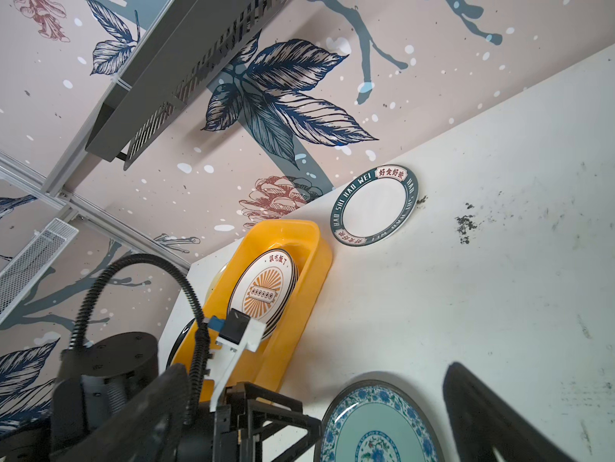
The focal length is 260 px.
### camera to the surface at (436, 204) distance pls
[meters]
0.415 m

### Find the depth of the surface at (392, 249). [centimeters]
42.2 cm

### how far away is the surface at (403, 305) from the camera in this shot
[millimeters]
360 mm

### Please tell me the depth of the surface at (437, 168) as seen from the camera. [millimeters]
453 mm

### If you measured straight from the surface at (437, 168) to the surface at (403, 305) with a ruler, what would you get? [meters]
0.244 m

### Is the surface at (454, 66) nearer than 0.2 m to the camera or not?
nope

